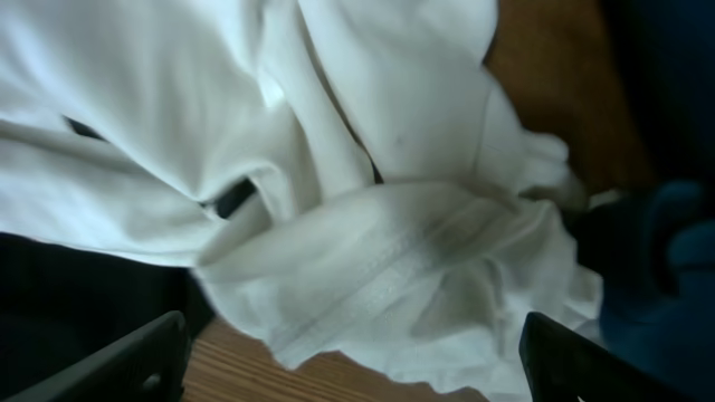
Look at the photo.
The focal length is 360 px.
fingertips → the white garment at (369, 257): 3.9 cm
